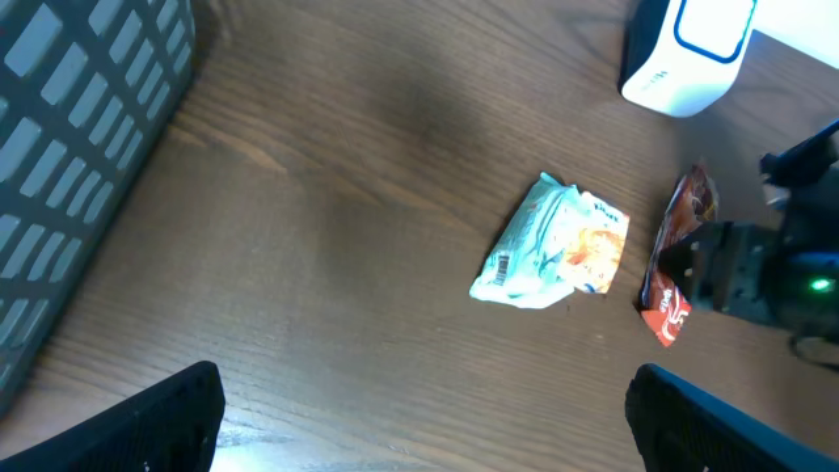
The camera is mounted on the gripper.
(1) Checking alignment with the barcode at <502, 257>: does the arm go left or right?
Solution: Right.
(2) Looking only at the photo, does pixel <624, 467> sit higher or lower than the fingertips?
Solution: Lower.
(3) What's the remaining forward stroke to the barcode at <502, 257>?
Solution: 0.227 metres.
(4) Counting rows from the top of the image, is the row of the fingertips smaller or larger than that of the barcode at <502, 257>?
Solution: Larger.
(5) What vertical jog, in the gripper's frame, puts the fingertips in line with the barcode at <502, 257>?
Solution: Down 0.092 metres.
